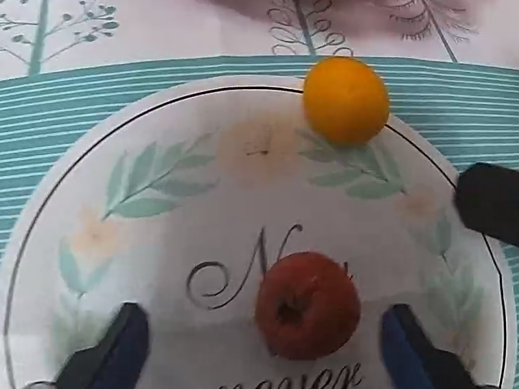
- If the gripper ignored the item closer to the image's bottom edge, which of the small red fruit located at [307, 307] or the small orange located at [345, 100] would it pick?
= the small orange
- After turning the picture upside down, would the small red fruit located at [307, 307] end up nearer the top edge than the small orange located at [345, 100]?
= yes
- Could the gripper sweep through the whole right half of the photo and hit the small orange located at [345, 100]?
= yes
